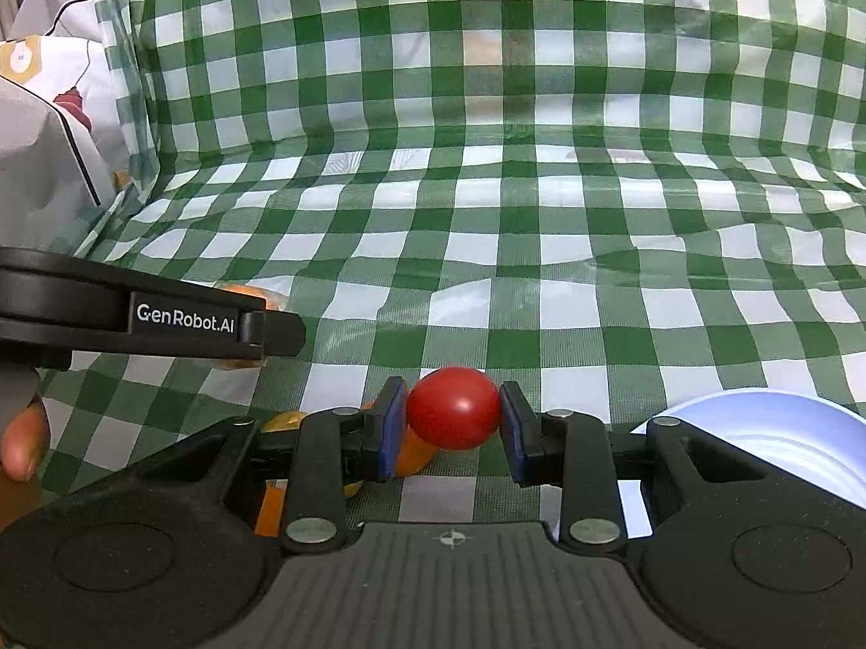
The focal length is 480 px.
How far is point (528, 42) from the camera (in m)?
0.365
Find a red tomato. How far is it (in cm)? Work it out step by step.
Position in the image: (456, 405)
Edge pixels: (453, 367), (453, 449)
Size in pixels = 449 - 367 = 82 px
Physical size ≈ 2.4 cm
Depth = focal length · physical size / size in pixels = 480 · 2.4 / 82 = 14.0 cm
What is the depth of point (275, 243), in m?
0.331
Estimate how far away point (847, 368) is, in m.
0.204
